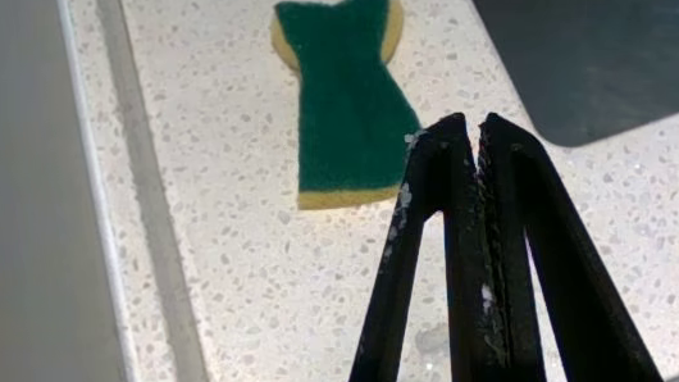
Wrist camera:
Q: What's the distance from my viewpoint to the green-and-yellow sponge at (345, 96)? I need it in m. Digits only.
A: 0.344
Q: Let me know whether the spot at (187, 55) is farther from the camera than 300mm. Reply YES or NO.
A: YES.
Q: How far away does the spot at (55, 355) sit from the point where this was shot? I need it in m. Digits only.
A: 0.227
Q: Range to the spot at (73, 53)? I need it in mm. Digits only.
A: 337
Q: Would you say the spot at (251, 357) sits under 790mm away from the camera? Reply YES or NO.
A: YES.
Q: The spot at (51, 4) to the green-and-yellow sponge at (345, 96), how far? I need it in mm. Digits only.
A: 121
